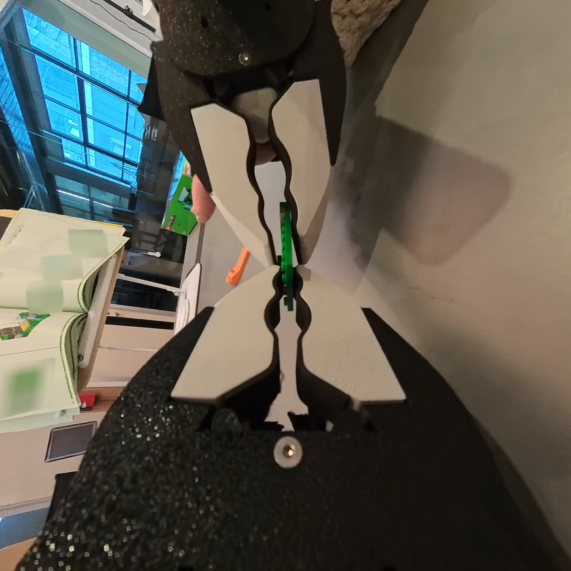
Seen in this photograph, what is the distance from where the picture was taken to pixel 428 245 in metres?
0.127

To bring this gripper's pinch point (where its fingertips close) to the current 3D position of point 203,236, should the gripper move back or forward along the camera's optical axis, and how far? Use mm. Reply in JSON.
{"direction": "forward", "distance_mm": 424}

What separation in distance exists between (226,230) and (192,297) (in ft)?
0.611

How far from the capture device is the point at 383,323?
88 mm

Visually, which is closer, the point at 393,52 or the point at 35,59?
the point at 393,52

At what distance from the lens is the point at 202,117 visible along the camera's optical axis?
0.399 feet

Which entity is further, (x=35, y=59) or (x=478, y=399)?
(x=35, y=59)

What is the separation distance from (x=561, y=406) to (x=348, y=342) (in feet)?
0.241

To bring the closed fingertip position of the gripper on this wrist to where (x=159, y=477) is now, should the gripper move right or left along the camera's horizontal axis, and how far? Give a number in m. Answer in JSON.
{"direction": "left", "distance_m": 0.025}

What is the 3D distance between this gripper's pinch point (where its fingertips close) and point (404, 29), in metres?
0.193

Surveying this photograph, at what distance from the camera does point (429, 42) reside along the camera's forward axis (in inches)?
5.91

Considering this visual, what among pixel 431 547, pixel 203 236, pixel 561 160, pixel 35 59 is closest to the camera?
pixel 431 547

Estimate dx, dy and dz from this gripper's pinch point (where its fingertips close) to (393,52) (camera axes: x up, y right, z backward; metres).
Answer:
(0.161, 0.078, -0.031)

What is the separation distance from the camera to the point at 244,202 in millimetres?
130

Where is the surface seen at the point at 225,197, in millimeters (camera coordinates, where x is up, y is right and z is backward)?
(48, -32, -129)

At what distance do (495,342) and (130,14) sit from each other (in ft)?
7.299

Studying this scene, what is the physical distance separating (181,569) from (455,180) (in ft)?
0.538

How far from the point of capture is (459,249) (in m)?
0.114

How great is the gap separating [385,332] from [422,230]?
0.077 metres

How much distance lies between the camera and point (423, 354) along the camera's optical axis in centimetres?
11.8

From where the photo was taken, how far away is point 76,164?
4.339m

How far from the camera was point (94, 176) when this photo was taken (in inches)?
177.16

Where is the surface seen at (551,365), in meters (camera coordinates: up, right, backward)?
(-0.028, 0.092, -0.083)

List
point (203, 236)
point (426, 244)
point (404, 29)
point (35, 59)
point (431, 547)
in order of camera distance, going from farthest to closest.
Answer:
point (35, 59)
point (203, 236)
point (404, 29)
point (426, 244)
point (431, 547)

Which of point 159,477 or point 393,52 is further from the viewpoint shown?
point 393,52

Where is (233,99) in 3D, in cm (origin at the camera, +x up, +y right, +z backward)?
(10.2, -2.9, -13.2)

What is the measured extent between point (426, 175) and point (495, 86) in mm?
45
